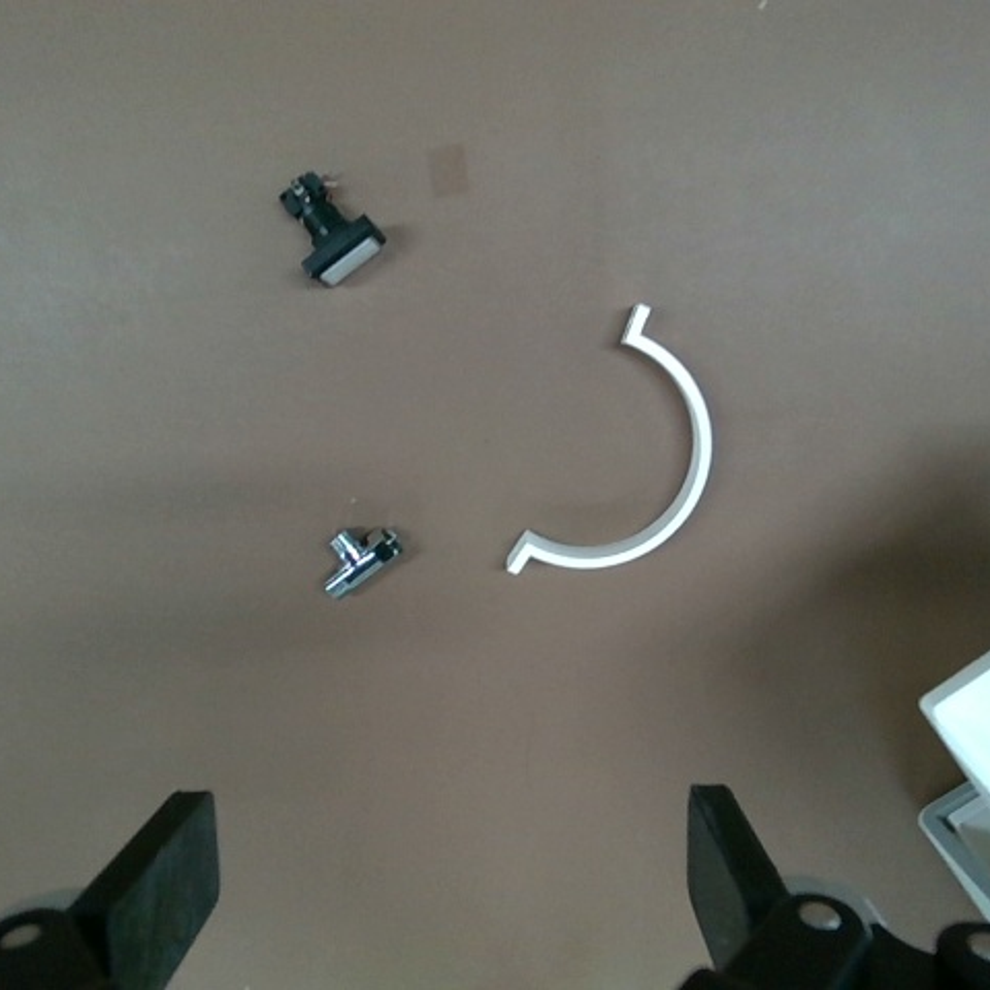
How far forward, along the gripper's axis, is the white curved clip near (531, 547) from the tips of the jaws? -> approximately 378 mm
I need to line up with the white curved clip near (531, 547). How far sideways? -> right 25 mm
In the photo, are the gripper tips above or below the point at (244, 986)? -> above
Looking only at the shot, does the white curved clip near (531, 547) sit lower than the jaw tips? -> no
